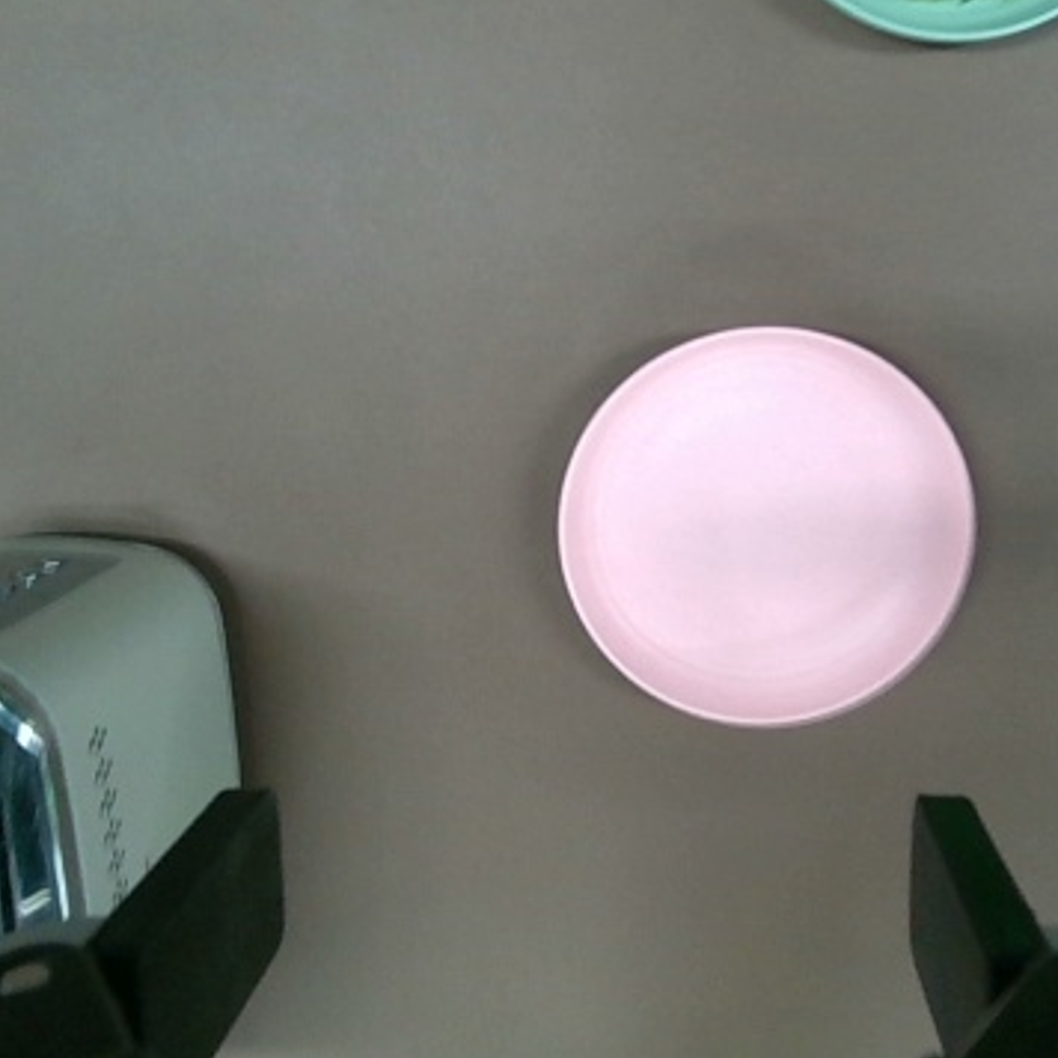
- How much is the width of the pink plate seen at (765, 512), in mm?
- 205 millimeters
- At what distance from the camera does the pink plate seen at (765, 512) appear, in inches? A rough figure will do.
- 23 inches
